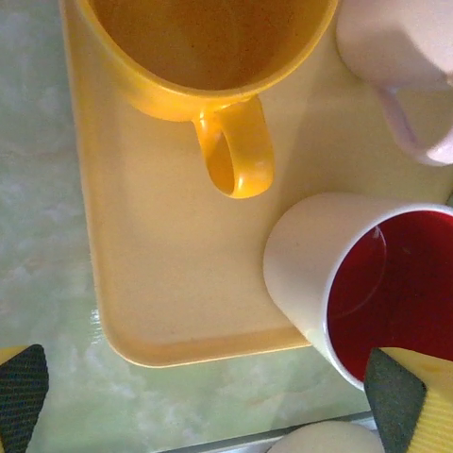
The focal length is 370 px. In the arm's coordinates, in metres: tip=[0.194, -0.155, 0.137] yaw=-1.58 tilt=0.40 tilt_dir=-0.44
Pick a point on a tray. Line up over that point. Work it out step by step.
Tray: at (177, 247)
Spot straight below the gripper: (168, 247)
Error right in the picture ~ 0.006 m
Error up in the picture ~ 0.000 m
Picture right, in the arm's axes = (cos(yaw), sin(yaw)) = (cos(-1.58), sin(-1.58)) = (-0.009, -1.000)
Picture up, in the arm's axes = (-sin(yaw), cos(yaw)) = (1.000, -0.009)
Move = error right * picture right + error up * picture up = 0.006 * (-0.009, -1.000) + 0.000 * (1.000, -0.009) = (0.000, -0.006) m
Goal = tip + move = (0.194, -0.155) + (0.000, -0.006) = (0.194, -0.161) m
Distance to move = sqrt(0.000**2 + (-0.006)**2) = 0.006 m
Already lined up (within 0.02 m)? 0.006 < 0.02, so yes
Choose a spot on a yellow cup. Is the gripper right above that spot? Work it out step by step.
Yellow cup: at (188, 60)
Spot straight below the gripper: (168, 247)
Error right in the picture ~ 0.010 m
Error up in the picture ~ 0.101 m
Picture right, in the arm's axes = (cos(yaw), sin(yaw)) = (cos(-1.58), sin(-1.58)) = (-0.009, -1.000)
Picture up, in the arm's axes = (-sin(yaw), cos(yaw)) = (1.000, -0.009)
Move = error right * picture right + error up * picture up = 0.010 * (-0.009, -1.000) + 0.101 * (1.000, -0.009) = (0.101, -0.011) m
Goal = tip + move = (0.194, -0.155) + (0.101, -0.011) = (0.295, -0.166) m
Distance to move = sqrt(0.101**2 + (-0.011)**2) = 0.102 m
Lined up (within 0.02 m)? 0.102 >= 0.02, so no
